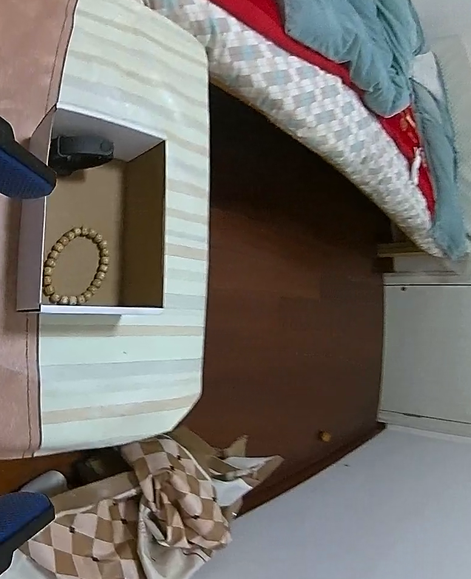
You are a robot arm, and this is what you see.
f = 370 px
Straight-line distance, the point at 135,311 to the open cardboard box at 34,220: 4.6 inches.
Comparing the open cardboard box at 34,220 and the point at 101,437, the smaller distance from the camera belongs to the open cardboard box at 34,220.
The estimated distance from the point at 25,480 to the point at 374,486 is 51.4 inches.
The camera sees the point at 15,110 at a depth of 11.9 inches.
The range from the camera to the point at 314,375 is 62.2 inches.
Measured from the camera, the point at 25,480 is 25.5 inches away.
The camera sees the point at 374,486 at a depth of 51.9 inches.
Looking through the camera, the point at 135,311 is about 12.5 inches away.
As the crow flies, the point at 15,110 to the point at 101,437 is 14.1 inches.
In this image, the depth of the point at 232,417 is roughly 46.4 inches.
